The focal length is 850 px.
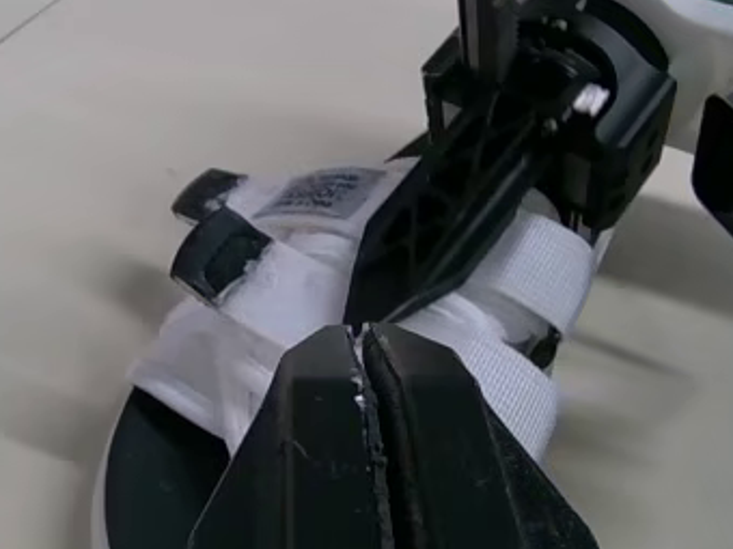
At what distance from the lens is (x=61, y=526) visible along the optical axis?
199mm

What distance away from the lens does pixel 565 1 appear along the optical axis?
8.87 inches

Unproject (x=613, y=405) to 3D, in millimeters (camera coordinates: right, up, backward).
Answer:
(79, -43, -282)

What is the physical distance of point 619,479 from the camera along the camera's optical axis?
0.259 meters

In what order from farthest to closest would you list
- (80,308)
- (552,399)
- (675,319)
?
1. (675,319)
2. (80,308)
3. (552,399)

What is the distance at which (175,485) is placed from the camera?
19.9 centimetres

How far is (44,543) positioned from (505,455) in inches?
6.28

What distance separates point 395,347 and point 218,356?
4.81 inches

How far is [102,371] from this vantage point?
0.238 metres

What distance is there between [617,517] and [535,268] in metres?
0.089

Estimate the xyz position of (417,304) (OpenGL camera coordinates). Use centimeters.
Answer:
(1.1, -0.7, -19.0)

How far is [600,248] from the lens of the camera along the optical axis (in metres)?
0.243

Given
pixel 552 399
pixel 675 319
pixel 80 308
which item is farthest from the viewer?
pixel 675 319

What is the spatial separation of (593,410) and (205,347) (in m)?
0.137

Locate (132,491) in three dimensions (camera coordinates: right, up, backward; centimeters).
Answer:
(-5.5, -5.1, -19.5)

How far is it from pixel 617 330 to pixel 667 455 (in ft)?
0.180

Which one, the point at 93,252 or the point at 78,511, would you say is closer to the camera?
the point at 78,511

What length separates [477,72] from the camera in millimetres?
216

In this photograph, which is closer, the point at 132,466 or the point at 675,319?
the point at 132,466

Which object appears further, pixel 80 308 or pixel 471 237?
pixel 80 308

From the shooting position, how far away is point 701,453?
27.6 cm

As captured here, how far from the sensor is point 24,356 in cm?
23.6

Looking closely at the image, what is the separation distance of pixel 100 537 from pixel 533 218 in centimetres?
12.7
